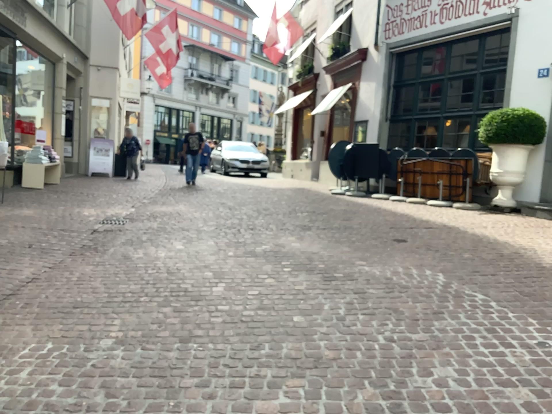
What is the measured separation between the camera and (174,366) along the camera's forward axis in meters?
2.57

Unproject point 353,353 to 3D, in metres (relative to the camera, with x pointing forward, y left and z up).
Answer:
(2.72, -0.48, -0.86)

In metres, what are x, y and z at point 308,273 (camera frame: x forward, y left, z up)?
(4.22, -0.33, -0.61)

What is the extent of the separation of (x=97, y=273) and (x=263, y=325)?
1864mm

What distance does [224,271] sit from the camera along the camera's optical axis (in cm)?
426

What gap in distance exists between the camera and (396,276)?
13.7ft

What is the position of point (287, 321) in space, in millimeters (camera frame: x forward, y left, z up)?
(3172, -104, -780)

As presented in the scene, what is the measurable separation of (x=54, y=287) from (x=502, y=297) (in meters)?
3.62

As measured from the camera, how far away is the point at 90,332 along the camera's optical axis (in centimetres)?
301

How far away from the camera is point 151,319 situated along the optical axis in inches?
126

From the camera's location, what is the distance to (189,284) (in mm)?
3906

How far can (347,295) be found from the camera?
144 inches

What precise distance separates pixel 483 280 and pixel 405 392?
2.11 metres

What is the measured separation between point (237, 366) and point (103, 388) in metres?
0.70

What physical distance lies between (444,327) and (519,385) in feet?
2.30

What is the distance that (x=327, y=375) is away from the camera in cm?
248

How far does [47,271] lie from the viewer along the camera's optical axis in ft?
13.9
